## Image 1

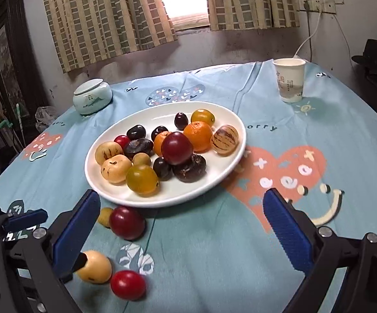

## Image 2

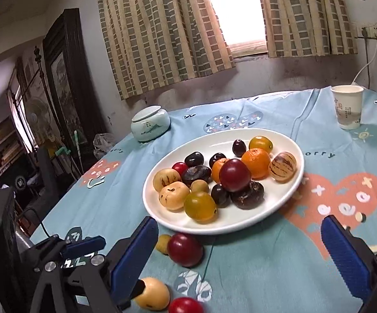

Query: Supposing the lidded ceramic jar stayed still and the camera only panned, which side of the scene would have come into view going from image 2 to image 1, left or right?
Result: Right
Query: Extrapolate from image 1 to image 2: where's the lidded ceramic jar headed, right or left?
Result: Right
